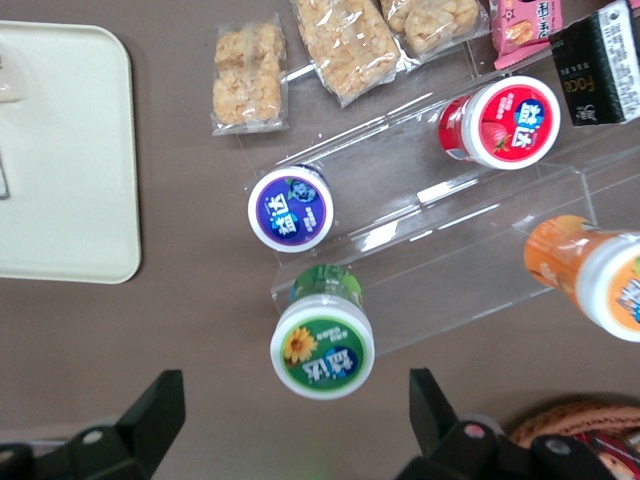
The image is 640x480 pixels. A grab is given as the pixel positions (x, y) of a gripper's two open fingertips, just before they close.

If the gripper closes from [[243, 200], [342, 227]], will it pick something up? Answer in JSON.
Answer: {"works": true}

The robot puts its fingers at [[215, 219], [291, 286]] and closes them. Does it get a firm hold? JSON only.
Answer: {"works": false, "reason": "misses"}

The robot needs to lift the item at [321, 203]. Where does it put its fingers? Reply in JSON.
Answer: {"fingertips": [[251, 172], [338, 237]]}

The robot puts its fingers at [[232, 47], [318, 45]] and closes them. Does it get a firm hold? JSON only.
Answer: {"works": false, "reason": "finger_hits_object"}

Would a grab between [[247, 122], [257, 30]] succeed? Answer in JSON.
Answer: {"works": false, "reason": "too_narrow"}

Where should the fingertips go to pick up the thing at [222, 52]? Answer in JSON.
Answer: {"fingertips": [[208, 78], [296, 76]]}

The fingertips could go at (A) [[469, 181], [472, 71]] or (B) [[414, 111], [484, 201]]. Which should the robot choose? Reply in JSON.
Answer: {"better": "A", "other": "slips"}

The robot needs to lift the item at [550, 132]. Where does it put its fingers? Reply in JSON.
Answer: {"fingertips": [[491, 67], [498, 183]]}

